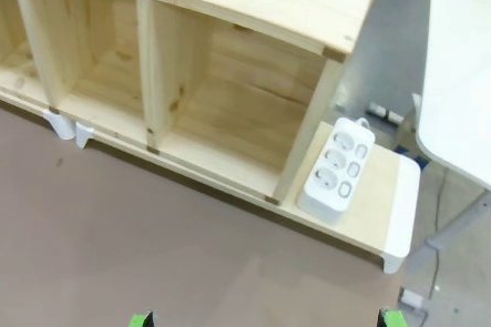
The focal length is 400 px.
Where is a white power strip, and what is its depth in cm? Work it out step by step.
Location: (334, 177)
Opposite edges: (318, 157), (359, 177)
Size in pixels = √((359 − 318)² + (177 − 157)²) = 46 px
True size ≈ 6.8 cm
Depth = focal length × true size / size in pixels = 400 × 6.8 / 46 = 59.1 cm
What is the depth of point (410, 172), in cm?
65.9
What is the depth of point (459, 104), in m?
0.883
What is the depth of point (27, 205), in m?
0.560
